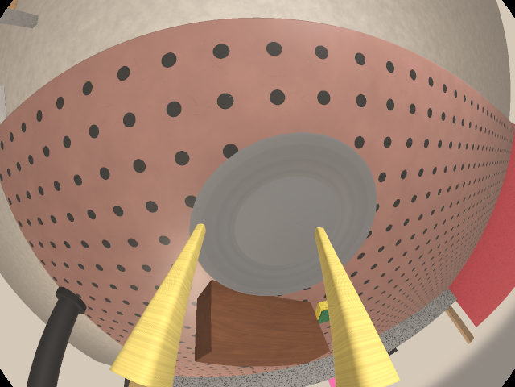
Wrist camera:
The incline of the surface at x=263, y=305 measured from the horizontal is 90°.
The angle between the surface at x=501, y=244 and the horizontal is 90°.
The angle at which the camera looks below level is 62°.
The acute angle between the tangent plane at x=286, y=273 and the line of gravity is 70°.
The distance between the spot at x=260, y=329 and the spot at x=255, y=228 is 15 cm.
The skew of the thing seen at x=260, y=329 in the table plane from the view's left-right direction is 33°.
